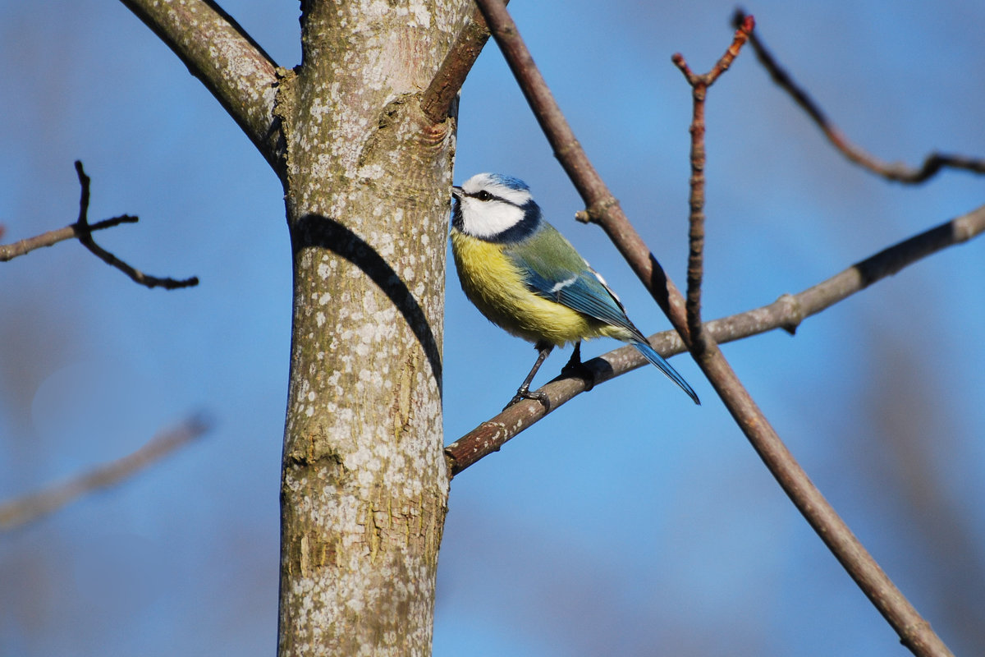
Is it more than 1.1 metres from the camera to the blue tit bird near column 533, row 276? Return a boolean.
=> False
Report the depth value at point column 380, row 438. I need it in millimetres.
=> 279 millimetres.
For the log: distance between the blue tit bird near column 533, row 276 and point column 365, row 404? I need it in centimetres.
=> 17.2 centimetres.
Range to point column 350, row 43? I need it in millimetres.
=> 295 millimetres.
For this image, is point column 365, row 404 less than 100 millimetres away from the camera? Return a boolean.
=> False
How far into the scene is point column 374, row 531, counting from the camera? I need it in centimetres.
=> 27.4 centimetres.
